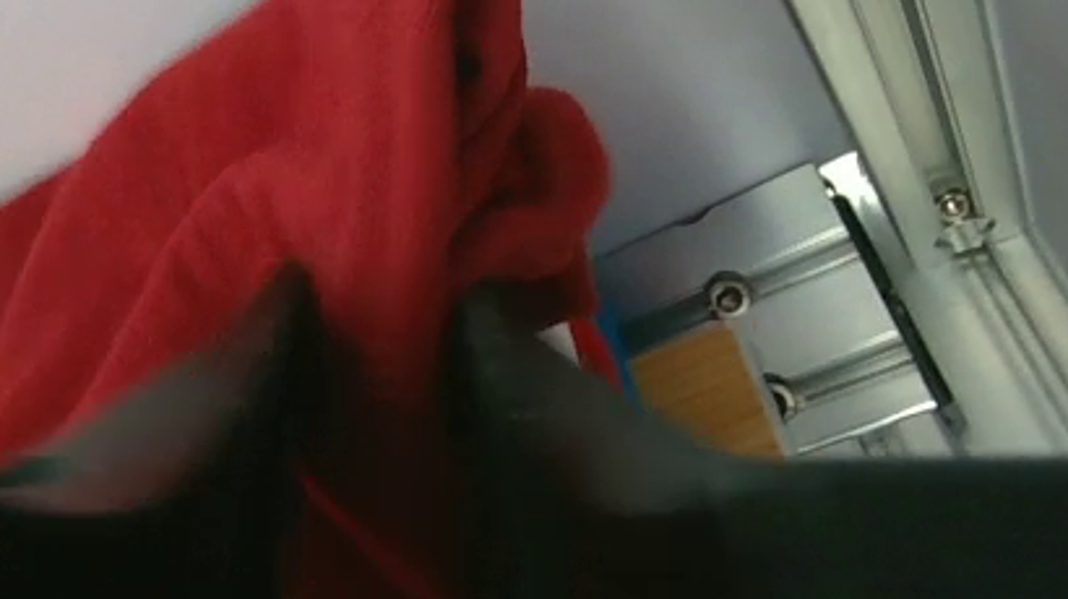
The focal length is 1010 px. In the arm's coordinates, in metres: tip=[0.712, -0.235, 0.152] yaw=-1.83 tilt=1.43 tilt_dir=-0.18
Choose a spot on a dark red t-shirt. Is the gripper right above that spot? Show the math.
Dark red t-shirt: pixel (220, 194)
Where the gripper would land: (379, 297)
Offset right in the picture ≈ -0.021 m
Offset up in the picture ≈ 0.017 m
Picture right, in the arm's axes = (cos(yaw), sin(yaw)) = (cos(-1.83), sin(-1.83)) = (-0.256, -0.967)
Picture up, in the arm's axes = (-sin(yaw), cos(yaw)) = (0.967, -0.256)
Move = offset right × picture right + offset up × picture up = -0.021 × (-0.256, -0.967) + 0.017 × (0.967, -0.256) = (0.022, 0.016) m
New position = tip + move = (0.712, -0.235) + (0.022, 0.016) = (0.734, -0.219) m
Length of the move = √(0.022² + 0.016²) = 0.027 m
Lined up (within 0.02 m)? 0.027 ≥ 0.02, so no
